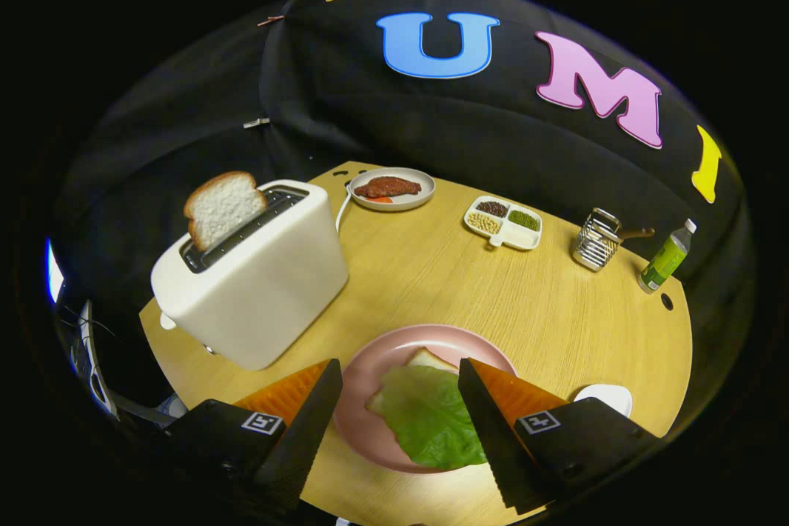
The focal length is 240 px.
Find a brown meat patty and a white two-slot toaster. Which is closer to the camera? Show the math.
Brown meat patty: at (389, 187), depth ≈ 52.4 cm
White two-slot toaster: at (258, 283), depth ≈ 18.6 cm
Depths: 18.6 < 52.4
Answer: white two-slot toaster
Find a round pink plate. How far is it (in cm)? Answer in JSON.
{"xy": [369, 381], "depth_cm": 23.2}
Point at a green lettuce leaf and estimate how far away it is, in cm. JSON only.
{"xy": [428, 413], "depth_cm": 19.1}
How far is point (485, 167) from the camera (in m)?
0.55
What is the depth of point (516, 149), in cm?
47.7
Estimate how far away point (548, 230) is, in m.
0.46
